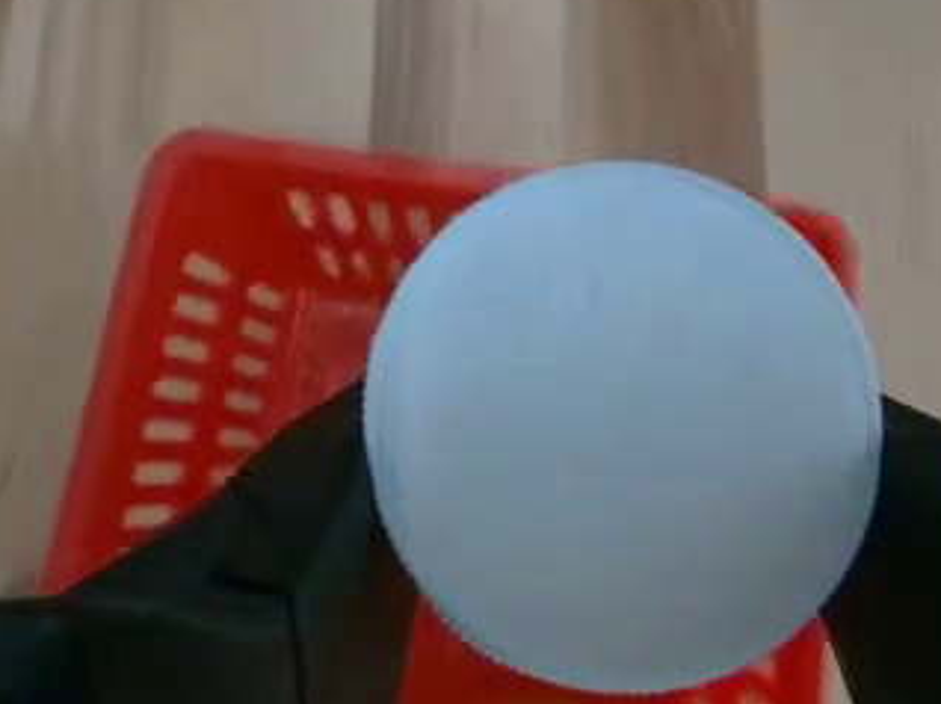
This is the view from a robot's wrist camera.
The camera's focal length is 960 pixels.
(1) From the camera's view, to reach the basket at <282, 229>, which way must the white cap at <622, 418> travel horizontally?
Solution: left
(2) Based on the photo, is the white cap at <622, 418> narrow enough to grip with fingers that open to 0.02 metres? True or false?
Solution: false
(3) To land on the basket at <282, 229>, should the white cap at <622, 418> move up or down on screen?
Solution: up
(4) For the basket at <282, 229> to reach the white cap at <622, 418>, which depth direction relative to the camera is needed: farther or closer?
Solution: closer
